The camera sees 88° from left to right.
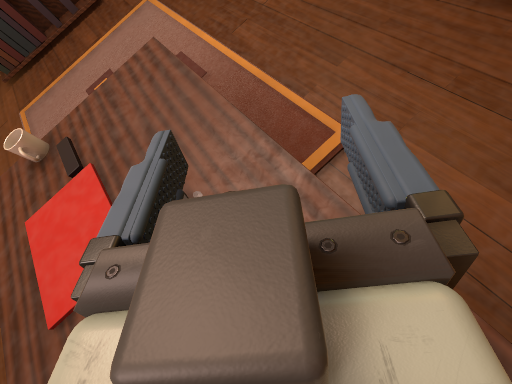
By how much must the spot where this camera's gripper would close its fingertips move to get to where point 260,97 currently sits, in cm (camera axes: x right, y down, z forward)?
(2.2, -44.3, 118.4)

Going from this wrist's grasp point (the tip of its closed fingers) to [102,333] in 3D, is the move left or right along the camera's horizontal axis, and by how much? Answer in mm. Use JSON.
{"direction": "left", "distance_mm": 37}

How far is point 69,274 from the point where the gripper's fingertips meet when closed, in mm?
765

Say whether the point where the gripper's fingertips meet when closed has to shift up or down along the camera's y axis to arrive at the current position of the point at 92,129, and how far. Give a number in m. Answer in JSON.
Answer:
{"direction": "up", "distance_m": 0.185}

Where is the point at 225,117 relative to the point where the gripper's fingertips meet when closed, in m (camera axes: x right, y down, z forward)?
(-0.085, -0.172, 0.578)

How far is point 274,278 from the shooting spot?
42mm

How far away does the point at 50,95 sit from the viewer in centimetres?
210.9

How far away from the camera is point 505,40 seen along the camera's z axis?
1.04m

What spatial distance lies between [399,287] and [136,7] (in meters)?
2.78

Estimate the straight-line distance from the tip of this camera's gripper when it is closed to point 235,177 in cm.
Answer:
49.4

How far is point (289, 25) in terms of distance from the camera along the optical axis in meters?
1.50

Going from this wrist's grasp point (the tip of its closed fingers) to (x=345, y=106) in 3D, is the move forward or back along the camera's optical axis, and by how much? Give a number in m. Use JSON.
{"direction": "back", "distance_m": 0.022}

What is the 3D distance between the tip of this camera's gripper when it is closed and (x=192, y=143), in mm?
618

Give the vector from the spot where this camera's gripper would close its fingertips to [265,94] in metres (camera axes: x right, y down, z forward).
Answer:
(0.047, -0.457, 1.181)

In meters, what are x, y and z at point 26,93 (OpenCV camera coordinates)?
(-2.005, -0.861, 2.321)

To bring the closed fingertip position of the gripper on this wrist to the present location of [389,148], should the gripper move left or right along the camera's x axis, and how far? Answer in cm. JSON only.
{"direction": "right", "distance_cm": 5.1}

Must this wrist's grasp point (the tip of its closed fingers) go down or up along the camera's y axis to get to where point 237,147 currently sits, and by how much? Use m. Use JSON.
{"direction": "up", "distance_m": 0.080}

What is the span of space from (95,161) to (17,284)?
41.1 centimetres

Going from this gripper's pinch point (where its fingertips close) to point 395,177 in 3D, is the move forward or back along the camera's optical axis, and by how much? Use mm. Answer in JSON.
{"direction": "back", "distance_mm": 62}

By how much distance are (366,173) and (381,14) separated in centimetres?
157.8
